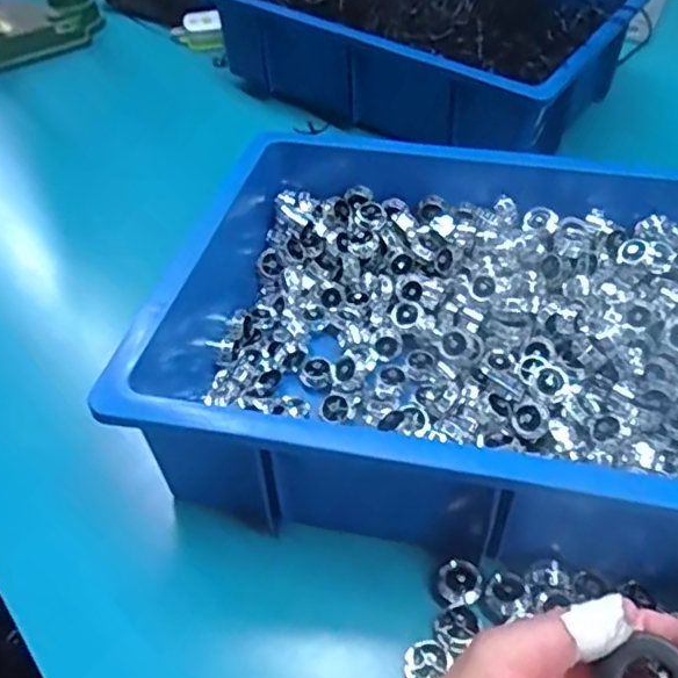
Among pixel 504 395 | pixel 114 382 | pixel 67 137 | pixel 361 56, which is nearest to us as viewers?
pixel 114 382

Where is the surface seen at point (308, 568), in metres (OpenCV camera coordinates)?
(-0.020, 0.152, 0.465)

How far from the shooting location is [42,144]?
110.5cm

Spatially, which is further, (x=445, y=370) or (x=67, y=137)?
(x=67, y=137)

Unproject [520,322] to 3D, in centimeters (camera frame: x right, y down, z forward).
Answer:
(13.2, -1.2, 49.4)

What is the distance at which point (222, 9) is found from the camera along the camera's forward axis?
0.862 meters

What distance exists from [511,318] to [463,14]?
397mm

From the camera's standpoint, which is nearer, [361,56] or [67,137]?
[361,56]

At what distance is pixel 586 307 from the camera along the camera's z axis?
496mm

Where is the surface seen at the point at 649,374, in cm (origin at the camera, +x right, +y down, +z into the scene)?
(22.4, 2.5, 48.9)

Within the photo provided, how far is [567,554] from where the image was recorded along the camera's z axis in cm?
40.2

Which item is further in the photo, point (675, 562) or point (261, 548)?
point (261, 548)

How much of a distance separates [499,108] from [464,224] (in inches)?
8.11

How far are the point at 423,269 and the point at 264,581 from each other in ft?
0.871

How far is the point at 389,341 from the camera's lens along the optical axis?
516 millimetres

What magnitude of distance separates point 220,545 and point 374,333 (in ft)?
0.602

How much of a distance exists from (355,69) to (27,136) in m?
0.612

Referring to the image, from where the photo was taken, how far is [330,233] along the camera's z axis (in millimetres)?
573

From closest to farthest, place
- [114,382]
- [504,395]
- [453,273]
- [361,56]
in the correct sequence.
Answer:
[114,382], [504,395], [453,273], [361,56]

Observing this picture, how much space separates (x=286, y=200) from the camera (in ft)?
1.921

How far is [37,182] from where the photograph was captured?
113.7 cm

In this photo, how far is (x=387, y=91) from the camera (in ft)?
2.402

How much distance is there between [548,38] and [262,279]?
415 millimetres
